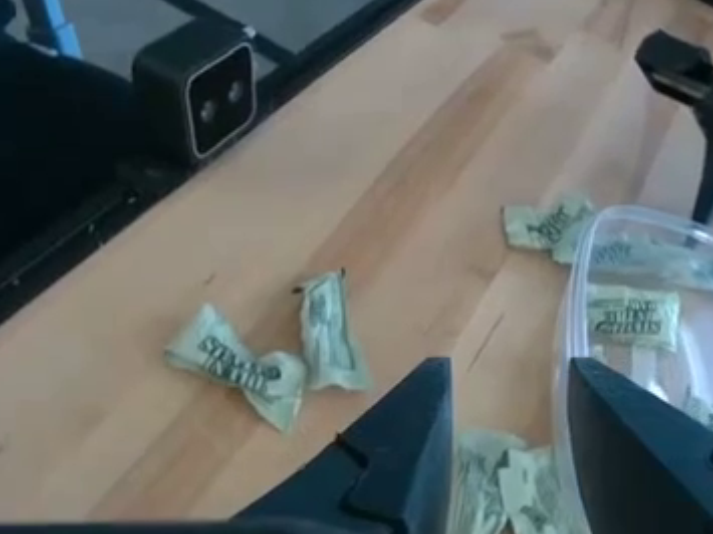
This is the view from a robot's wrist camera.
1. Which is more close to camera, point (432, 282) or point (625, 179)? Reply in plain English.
Between point (432, 282) and point (625, 179), the one that comes first in depth is point (432, 282).
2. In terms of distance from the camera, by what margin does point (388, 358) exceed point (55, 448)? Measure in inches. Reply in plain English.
The depth gap between point (55, 448) and the farther point (388, 358) is 1.5 in.
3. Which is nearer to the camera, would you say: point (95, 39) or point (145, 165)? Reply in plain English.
When point (95, 39) and point (145, 165) are compared by distance to the camera, the closer is point (145, 165).
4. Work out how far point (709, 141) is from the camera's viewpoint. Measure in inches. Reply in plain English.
Judging by eye, point (709, 141) is 12.4 in from the camera.
